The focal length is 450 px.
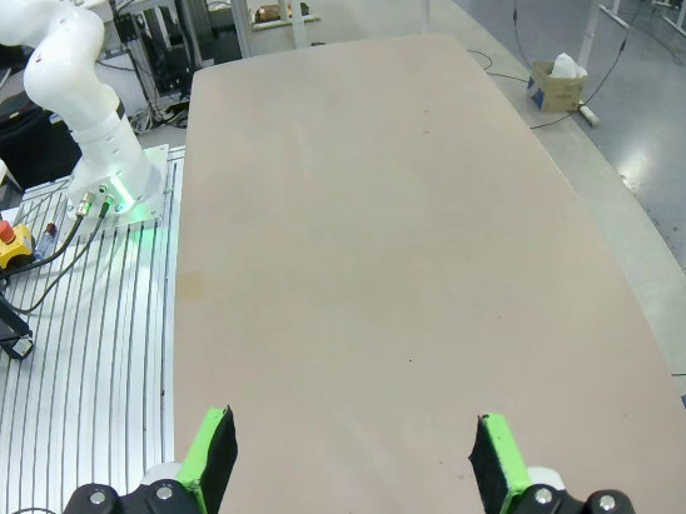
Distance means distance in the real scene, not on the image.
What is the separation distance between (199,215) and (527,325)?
48.2 centimetres

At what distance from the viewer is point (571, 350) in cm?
47.6

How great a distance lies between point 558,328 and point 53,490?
2.509ft

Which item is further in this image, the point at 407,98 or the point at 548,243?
the point at 407,98

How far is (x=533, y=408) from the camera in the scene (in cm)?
43.8

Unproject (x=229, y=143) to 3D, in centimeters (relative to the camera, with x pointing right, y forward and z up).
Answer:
(-19.6, 74.5, 20.1)

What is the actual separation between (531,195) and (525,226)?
0.07 metres

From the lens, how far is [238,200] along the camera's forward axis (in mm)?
655

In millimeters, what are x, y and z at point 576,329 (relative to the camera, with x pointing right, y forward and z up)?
(289, 492, -86)

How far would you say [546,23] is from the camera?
3156 millimetres

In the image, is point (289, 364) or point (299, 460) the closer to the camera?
point (299, 460)

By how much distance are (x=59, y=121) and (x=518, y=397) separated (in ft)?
7.53

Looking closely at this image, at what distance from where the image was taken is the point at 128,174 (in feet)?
2.66

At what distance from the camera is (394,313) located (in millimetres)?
523

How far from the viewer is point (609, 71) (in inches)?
103.84

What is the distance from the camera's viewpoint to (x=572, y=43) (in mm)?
2937

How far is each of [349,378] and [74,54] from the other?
645mm

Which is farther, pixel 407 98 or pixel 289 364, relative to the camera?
pixel 407 98

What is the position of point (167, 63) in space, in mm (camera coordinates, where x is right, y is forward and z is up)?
(-1143, 2591, 1298)

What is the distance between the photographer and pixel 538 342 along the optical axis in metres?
0.49

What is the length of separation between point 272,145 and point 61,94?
14.59 inches
